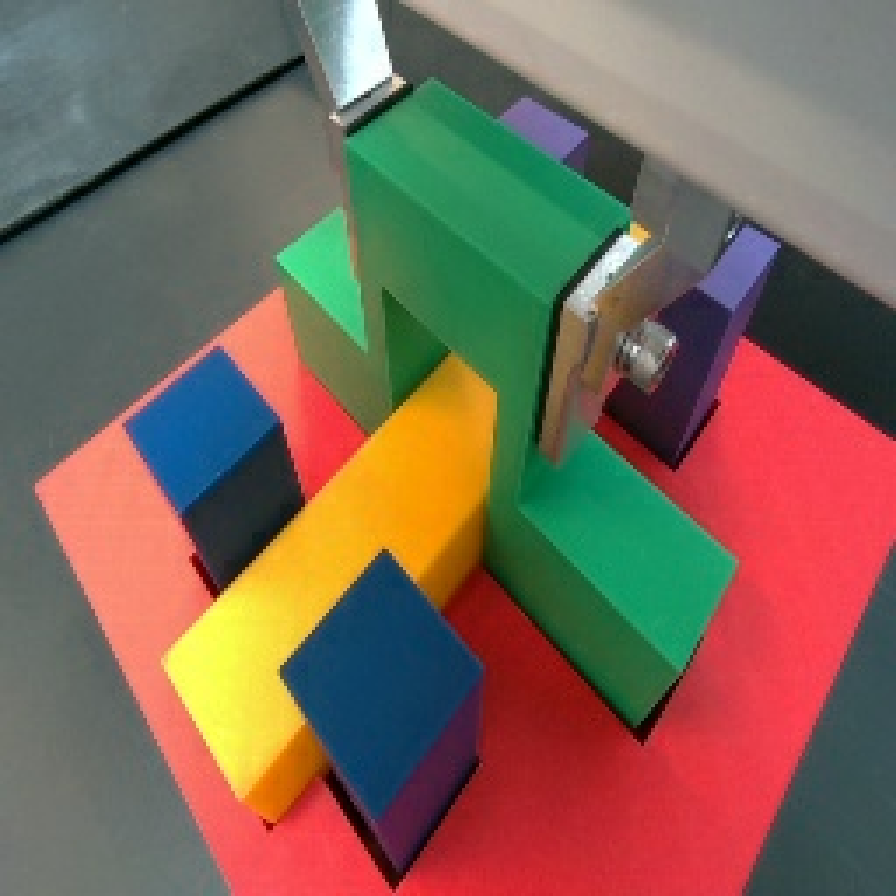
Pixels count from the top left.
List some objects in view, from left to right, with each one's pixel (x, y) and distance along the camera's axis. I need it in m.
1. blue block: [215, 446], 0.138 m
2. blue block: [386, 687], 0.109 m
3. yellow block: [414, 491], 0.162 m
4. purple block: [537, 124], 0.201 m
5. red board: [561, 796], 0.149 m
6. purple block: [708, 323], 0.160 m

